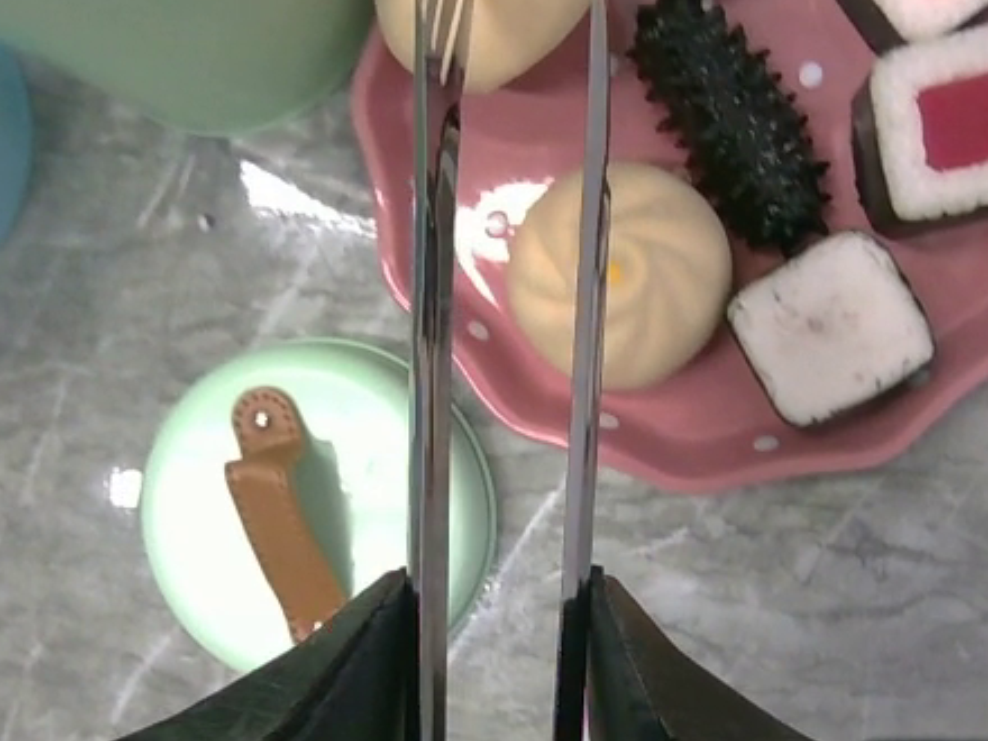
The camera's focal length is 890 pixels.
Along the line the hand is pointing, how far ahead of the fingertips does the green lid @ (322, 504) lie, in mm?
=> ~76 millimetres
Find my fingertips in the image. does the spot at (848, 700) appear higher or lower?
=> Lower
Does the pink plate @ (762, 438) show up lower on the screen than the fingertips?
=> No
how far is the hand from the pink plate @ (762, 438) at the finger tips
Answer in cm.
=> ~12.1 centimetres
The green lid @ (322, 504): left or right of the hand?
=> Left
